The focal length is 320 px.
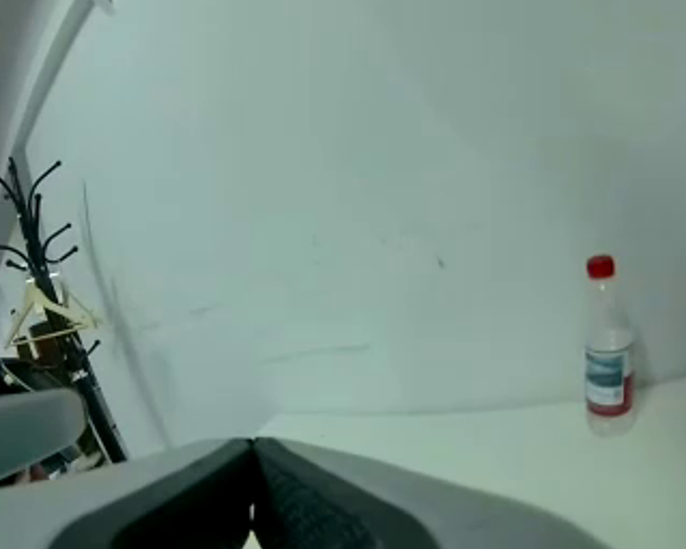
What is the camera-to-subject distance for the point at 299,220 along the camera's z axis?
62.0 centimetres

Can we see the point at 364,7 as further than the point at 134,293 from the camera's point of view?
No

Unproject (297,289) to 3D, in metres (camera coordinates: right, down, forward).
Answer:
(-0.091, 0.031, 0.660)

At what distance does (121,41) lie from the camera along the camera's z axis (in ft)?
2.289

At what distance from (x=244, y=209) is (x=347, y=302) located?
0.294 m

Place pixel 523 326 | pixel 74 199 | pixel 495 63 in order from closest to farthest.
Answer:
pixel 495 63 < pixel 523 326 < pixel 74 199

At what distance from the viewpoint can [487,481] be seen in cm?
40.4

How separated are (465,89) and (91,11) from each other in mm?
1246

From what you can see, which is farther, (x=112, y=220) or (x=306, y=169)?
(x=112, y=220)

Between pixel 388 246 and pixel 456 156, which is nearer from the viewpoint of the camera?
pixel 456 156

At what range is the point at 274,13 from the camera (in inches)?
20.60

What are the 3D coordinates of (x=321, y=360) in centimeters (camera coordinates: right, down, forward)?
(-4.1, 18.0, 67.7)

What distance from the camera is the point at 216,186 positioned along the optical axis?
684 millimetres

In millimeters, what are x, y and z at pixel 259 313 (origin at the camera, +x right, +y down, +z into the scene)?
(-187, 89, 718)

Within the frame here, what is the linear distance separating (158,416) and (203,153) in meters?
1.015

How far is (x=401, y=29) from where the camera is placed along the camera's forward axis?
0.460 m

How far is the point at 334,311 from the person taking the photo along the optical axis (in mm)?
636

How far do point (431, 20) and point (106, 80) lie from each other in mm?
973

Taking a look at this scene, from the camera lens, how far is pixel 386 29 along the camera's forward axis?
18.43 inches

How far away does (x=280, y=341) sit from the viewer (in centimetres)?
71.0

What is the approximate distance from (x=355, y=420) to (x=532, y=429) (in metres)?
0.325

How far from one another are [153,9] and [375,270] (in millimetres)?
886

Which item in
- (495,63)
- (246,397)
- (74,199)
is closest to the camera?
(495,63)
